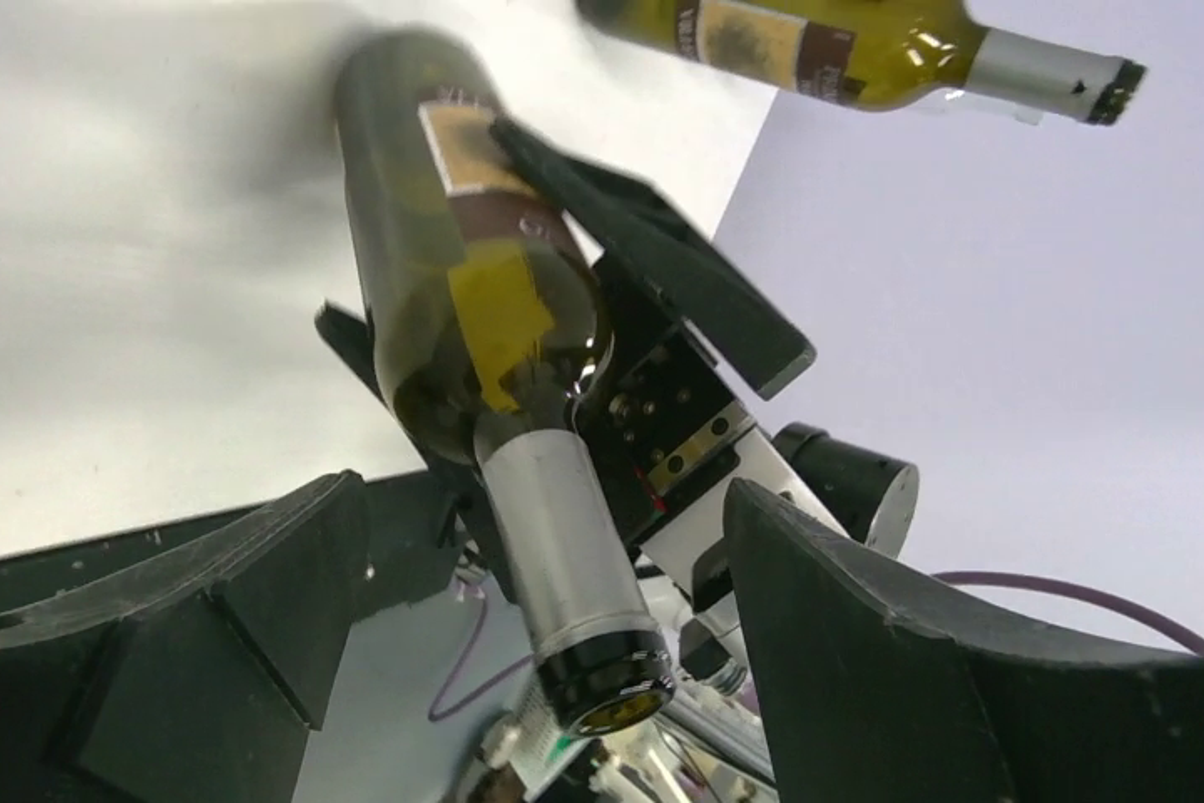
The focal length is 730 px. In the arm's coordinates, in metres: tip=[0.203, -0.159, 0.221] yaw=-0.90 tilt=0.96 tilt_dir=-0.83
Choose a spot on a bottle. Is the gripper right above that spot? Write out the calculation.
Bottle: at (860, 54)
Where the gripper would land: (14, 178)
Offset right in the picture ≈ 0.318 m
Offset up in the picture ≈ -0.026 m, after correcting for the viewing angle (in raw pixels, the point is above the landing spot)
Picture right, in the arm's axes = (cos(yaw), sin(yaw)) = (cos(-0.90), sin(-0.90)) = (0.622, -0.783)
Picture up, in the arm's axes = (-sin(yaw), cos(yaw)) = (0.783, 0.622)
Move = offset right · picture right + offset up · picture up = 0.318 · (0.622, -0.783) + (-0.026) · (0.783, 0.622) = (0.177, -0.265) m
Target = tip + move = (0.203, -0.159) + (0.177, -0.265) = (0.380, -0.424) m
Distance to move = √(0.177² + (-0.265)²) = 0.319 m
Lined up (within 0.02 m)? 0.319 ≥ 0.02, so no
